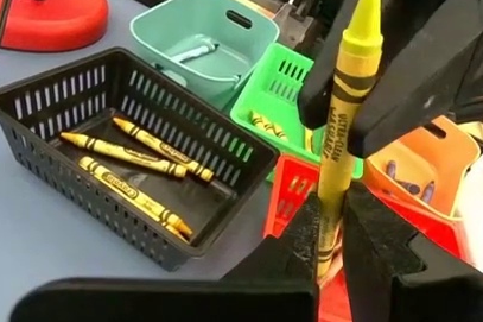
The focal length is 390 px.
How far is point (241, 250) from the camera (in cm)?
27.3
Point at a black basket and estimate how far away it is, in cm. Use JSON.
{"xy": [40, 112], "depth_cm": 25.1}
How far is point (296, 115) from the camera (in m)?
0.418
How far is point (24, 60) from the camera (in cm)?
32.0
